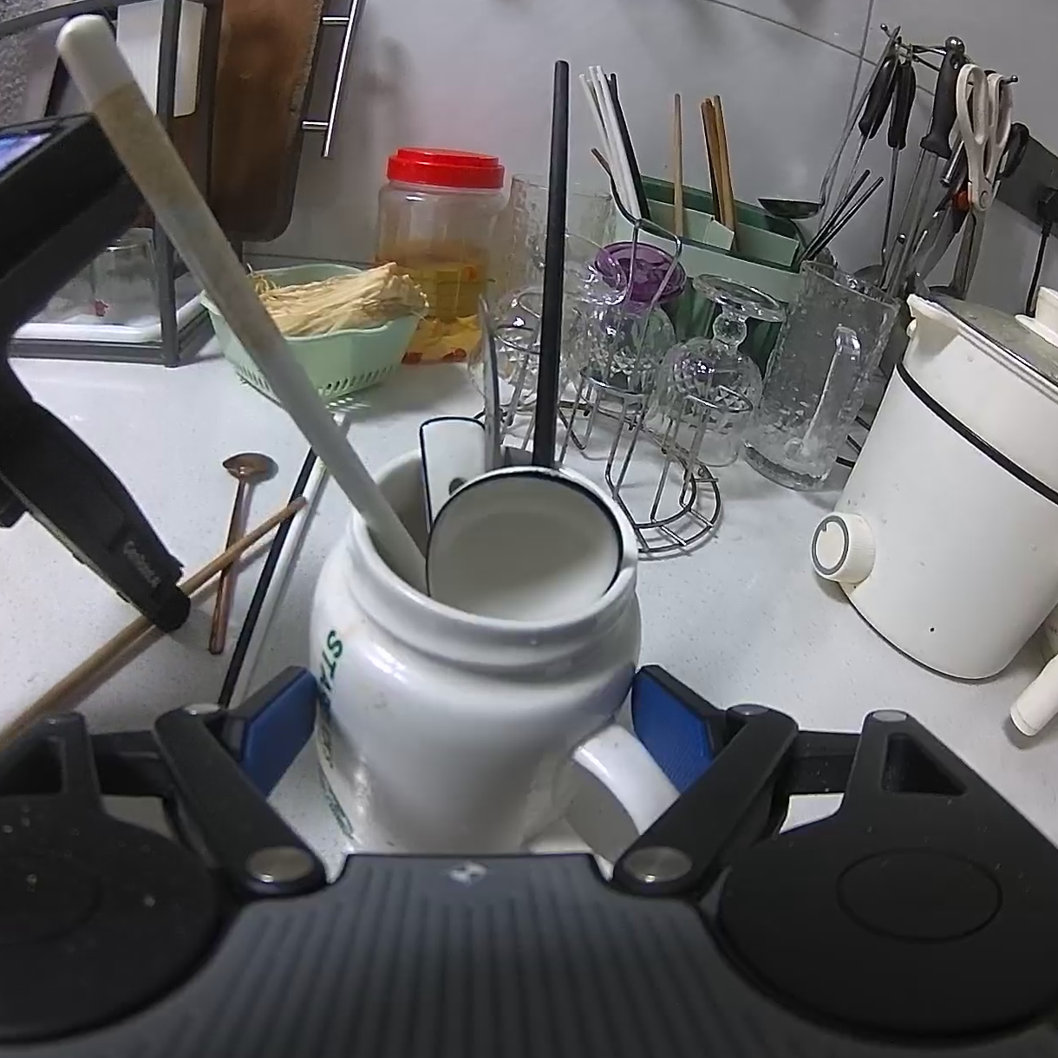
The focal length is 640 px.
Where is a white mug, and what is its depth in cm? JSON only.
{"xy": [461, 683], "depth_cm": 11.2}
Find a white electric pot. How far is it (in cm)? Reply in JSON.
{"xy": [982, 510], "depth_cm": 24.5}
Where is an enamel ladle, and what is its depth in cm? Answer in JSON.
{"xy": [522, 553], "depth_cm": 13.3}
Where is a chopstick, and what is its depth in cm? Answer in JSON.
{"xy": [253, 540], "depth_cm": 30.9}
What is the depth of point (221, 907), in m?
0.05
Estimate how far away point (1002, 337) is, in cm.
22.7
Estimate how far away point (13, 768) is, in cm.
6.4
